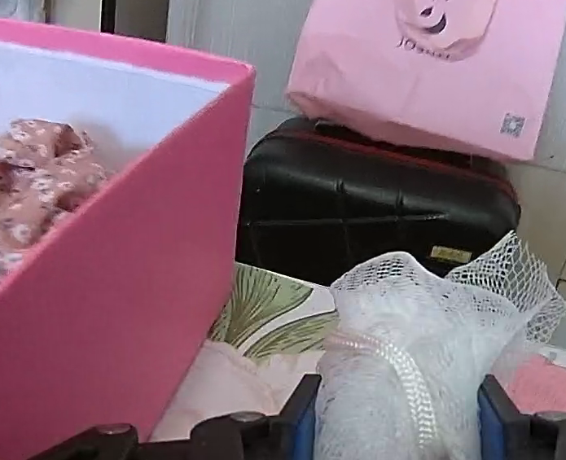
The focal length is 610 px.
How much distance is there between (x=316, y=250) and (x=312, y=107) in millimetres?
180

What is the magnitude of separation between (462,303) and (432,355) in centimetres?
2.3

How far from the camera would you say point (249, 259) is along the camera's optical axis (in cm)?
79.3

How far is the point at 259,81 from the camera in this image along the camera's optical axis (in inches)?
36.13

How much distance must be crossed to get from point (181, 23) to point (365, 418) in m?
0.872

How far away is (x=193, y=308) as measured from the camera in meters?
0.237

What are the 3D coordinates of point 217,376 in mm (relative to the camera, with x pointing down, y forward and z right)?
(59, 245, -28)

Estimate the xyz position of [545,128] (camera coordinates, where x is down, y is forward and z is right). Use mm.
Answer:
(-157, 845, 388)

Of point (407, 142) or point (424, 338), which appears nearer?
point (424, 338)

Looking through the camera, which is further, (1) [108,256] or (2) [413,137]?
(2) [413,137]

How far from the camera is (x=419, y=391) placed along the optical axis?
0.423 ft

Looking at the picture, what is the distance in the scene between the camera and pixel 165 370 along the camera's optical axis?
21.6cm

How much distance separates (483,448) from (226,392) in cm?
13.5

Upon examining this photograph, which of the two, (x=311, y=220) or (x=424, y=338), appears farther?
(x=311, y=220)

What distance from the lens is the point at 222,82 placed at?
9.33 inches

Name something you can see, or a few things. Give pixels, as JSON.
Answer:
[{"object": "white mesh bath pouf", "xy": [416, 348]}]

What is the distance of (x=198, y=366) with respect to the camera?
24.8cm

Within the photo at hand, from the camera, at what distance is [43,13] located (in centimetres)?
105.0
